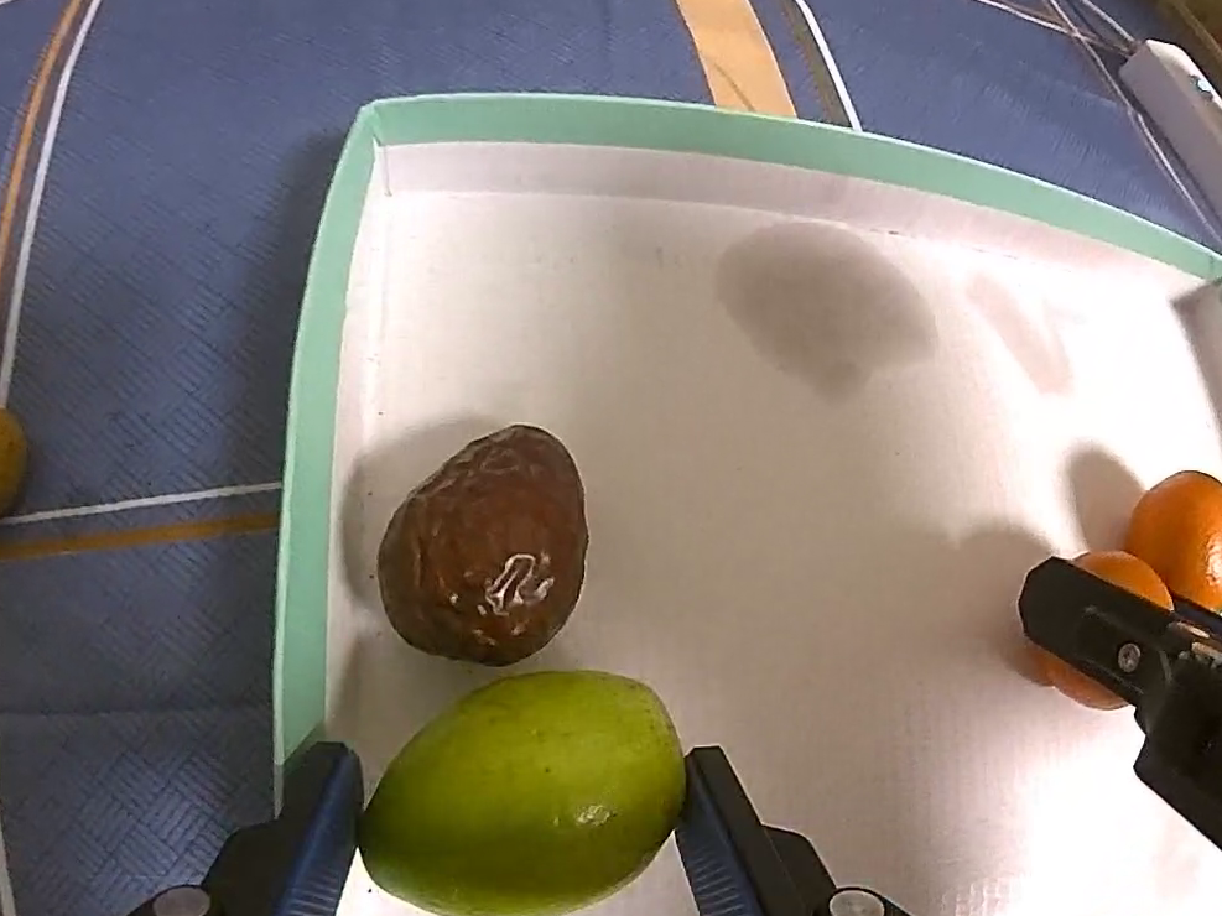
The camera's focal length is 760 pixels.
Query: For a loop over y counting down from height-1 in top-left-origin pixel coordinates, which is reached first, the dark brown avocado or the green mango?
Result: the green mango
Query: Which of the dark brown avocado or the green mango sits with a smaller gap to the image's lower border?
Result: the green mango
